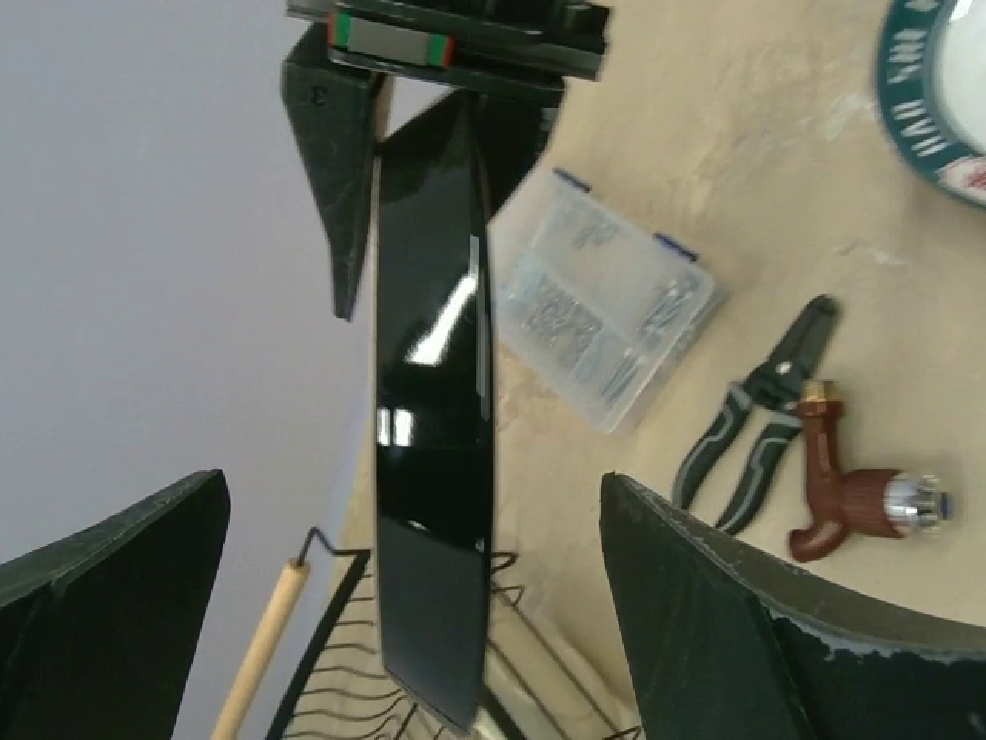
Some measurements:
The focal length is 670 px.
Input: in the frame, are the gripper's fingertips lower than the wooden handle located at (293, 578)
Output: No.
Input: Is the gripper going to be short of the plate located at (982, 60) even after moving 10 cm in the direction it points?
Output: Yes.
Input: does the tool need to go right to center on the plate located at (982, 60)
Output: Yes.
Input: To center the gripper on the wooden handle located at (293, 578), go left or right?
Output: Horizontally, the wooden handle located at (293, 578) is offset from the gripper to the left.
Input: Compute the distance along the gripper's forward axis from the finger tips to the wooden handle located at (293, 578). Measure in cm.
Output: Counting only the direction the gripper points, the wooden handle located at (293, 578) is ahead of the jaw tips by 12.7 cm.
